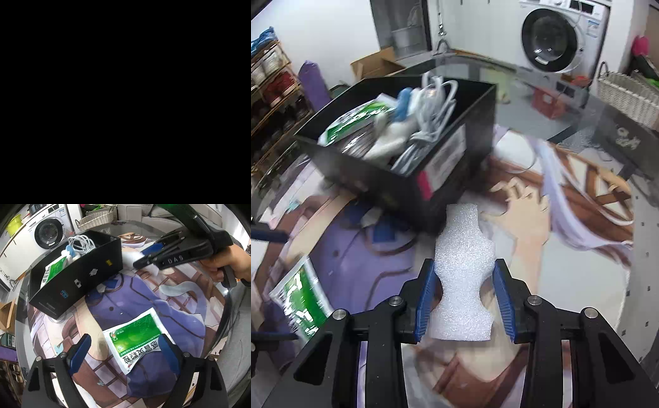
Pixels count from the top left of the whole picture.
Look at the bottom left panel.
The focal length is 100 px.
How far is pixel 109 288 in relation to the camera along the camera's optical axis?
0.166 meters

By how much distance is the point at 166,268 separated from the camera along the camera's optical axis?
4.06 inches

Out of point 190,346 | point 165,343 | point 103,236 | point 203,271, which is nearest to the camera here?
point 165,343

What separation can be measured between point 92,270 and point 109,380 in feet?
0.546

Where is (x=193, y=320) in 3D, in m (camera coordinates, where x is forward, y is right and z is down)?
(0.134, 0.118, 0.020)

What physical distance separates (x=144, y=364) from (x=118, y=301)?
0.104m

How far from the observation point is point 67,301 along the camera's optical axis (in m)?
0.142

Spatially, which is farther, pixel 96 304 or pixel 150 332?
pixel 96 304

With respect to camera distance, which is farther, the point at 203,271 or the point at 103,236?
the point at 203,271

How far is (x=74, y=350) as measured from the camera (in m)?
0.075

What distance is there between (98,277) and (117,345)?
0.116m

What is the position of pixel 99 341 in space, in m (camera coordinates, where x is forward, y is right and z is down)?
(0.129, -0.037, 0.047)

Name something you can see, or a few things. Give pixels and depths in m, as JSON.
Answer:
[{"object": "black box", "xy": [75, 279], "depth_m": 0.126}, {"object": "foam", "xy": [153, 270], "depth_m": 0.177}]

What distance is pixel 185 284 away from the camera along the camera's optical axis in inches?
6.49

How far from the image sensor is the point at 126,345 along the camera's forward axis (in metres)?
0.123

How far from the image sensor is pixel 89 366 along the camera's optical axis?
0.371ft

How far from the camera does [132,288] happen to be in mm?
163

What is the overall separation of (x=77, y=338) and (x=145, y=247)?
0.265 metres
